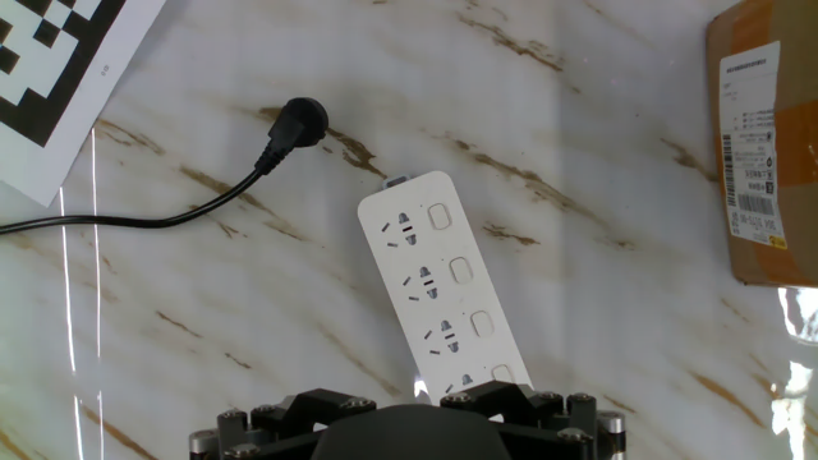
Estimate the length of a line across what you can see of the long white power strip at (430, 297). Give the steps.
Physical span ≈ 7.1 cm
Edge pixels: (396, 311), (488, 275)
Apparent span = √((488 − 396)² + (311 − 275)²) = 99 px
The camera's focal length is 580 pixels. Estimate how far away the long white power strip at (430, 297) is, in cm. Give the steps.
Distance = focal length × physical span / apparent span = 580 × 7.1 / 99 = 41.6 cm
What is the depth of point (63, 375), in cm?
44.0
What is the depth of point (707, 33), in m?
0.441
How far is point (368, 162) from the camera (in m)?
0.442
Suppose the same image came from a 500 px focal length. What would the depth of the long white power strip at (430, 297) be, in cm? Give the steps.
Distance = focal length × physical span / apparent span = 500 × 7.1 / 99 = 35.9 cm
